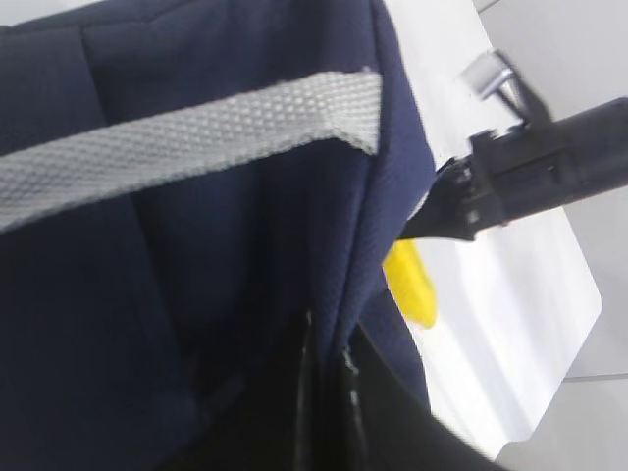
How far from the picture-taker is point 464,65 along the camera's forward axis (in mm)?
765

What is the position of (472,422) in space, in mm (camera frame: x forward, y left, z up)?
(493, -160, -205)

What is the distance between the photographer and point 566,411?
1273 mm

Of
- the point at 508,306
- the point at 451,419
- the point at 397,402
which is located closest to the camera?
the point at 397,402

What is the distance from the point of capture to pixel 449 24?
2.538 ft

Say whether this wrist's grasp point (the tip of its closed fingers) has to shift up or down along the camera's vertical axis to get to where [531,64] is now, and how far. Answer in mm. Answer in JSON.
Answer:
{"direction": "up", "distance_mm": 351}

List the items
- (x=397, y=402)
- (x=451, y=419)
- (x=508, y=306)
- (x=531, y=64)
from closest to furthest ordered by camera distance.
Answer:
1. (x=397, y=402)
2. (x=451, y=419)
3. (x=508, y=306)
4. (x=531, y=64)

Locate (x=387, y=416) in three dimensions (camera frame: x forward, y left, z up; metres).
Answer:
(0.074, -0.011, -0.030)

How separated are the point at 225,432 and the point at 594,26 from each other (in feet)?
3.473

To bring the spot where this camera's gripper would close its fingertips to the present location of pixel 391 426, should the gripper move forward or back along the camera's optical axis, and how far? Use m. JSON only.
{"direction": "back", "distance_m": 0.049}

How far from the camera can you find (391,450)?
65 mm

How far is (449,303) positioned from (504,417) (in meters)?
0.141

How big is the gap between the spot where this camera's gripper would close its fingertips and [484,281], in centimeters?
52.1

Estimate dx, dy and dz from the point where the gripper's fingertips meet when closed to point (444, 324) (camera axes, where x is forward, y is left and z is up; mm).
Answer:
(391, -135, -75)

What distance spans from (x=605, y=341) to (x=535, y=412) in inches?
26.67

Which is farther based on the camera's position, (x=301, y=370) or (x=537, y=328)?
(x=537, y=328)

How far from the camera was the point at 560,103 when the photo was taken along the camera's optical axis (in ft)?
3.208

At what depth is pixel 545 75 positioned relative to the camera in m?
0.980

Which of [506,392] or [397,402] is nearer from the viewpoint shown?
[397,402]

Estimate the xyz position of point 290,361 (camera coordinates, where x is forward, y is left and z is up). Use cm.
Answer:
(9.1, 0.4, -2.7)

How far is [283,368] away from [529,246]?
71.3 cm

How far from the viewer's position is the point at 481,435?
0.497 metres

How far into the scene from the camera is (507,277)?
644mm

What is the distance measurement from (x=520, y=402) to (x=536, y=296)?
6.79 inches

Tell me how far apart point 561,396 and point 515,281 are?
0.804 meters

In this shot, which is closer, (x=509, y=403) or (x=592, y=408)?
(x=509, y=403)

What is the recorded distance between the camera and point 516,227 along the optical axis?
714 millimetres
